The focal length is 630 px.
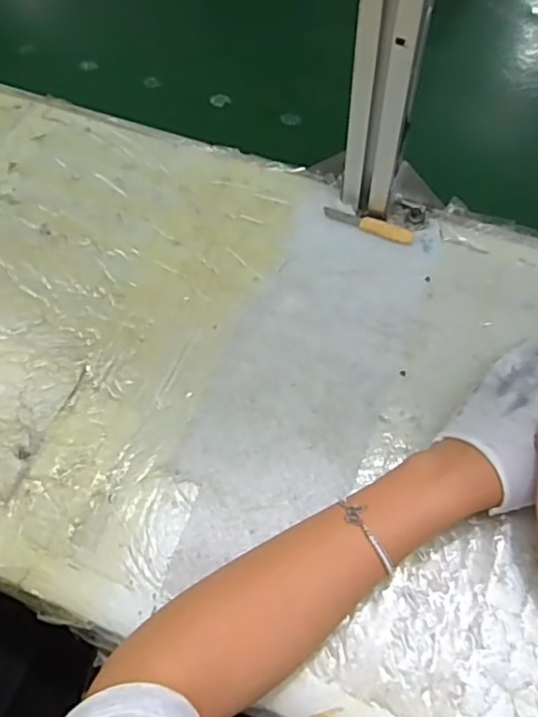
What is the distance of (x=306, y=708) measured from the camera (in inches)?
15.69

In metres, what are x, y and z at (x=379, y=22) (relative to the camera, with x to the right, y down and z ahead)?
(0.070, -0.214, 0.393)

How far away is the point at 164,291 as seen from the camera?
1.758 feet

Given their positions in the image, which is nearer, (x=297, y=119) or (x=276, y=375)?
(x=276, y=375)

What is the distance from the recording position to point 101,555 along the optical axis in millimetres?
443

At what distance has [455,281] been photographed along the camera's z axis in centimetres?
52.4

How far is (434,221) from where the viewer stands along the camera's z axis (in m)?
0.547

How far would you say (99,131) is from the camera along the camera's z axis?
0.619 meters

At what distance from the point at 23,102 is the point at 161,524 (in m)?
0.463

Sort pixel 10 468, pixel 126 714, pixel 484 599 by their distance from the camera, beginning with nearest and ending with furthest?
1. pixel 126 714
2. pixel 484 599
3. pixel 10 468

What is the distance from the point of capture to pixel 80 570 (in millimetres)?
440

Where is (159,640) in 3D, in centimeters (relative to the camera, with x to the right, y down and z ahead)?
(-6.4, 16.6, 37.7)

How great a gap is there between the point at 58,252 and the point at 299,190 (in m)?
0.223

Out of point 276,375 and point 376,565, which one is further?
point 276,375

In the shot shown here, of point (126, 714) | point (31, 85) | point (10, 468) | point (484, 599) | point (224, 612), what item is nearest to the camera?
point (126, 714)

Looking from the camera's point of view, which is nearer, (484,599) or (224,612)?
(224,612)

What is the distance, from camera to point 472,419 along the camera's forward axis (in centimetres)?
43.9

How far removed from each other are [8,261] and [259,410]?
266 mm

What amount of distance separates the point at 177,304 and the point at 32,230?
0.160m

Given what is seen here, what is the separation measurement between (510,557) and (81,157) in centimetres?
50.9

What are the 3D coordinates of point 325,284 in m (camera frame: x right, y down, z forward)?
(0.049, -0.064, 0.532)

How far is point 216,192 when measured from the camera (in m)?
0.577

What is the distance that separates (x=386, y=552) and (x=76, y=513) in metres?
0.222
